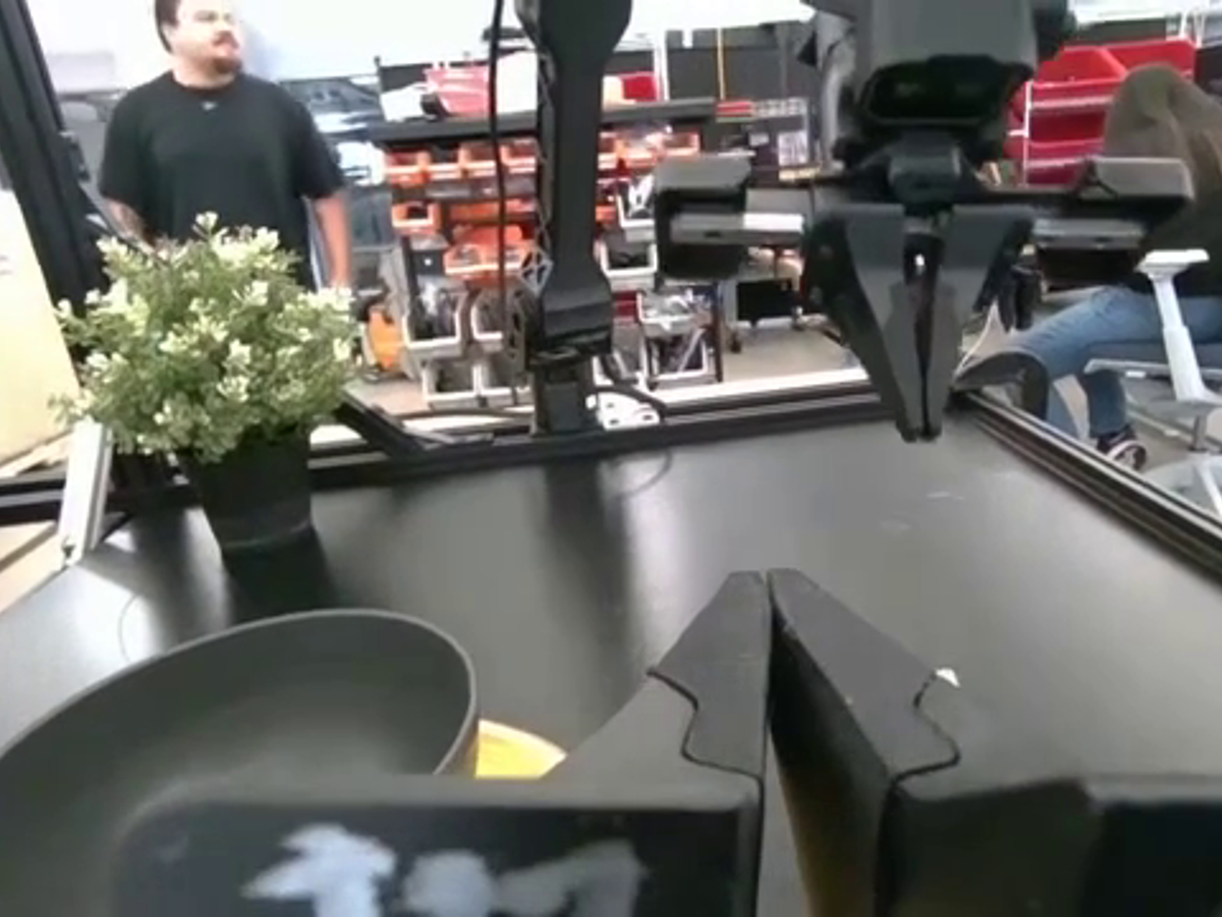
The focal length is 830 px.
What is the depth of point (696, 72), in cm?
335.6
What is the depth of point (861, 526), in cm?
53.9
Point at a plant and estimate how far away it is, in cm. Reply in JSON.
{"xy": [215, 368], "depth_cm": 48.6}
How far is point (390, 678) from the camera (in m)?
0.309
